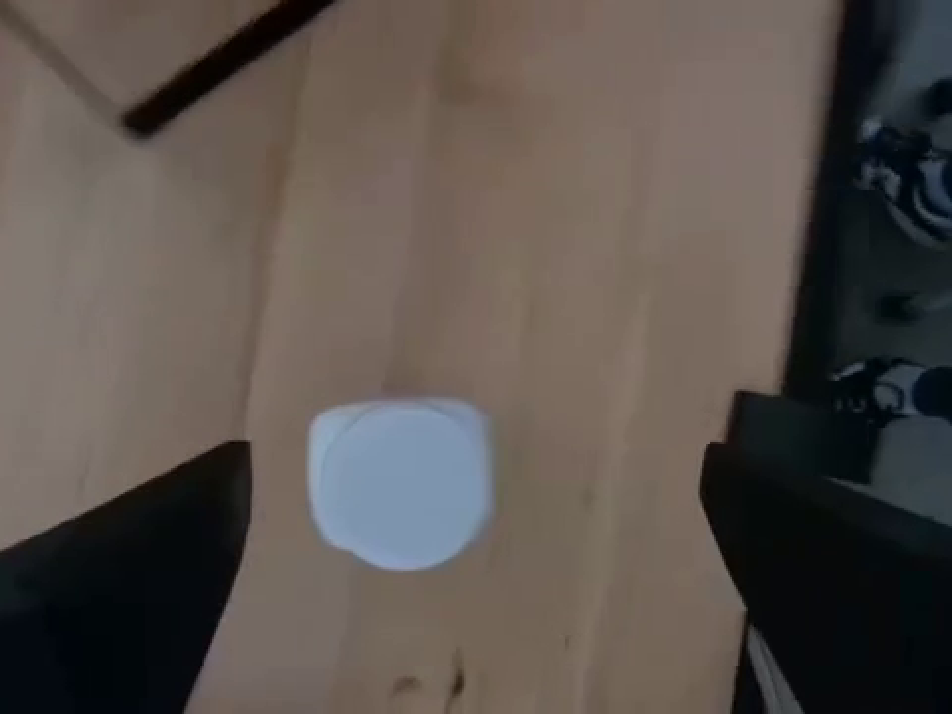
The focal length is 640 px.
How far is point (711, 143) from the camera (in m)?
0.245
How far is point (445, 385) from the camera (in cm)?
23.3
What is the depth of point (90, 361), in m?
0.220
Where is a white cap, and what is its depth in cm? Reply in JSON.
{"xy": [399, 453], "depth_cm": 14.9}
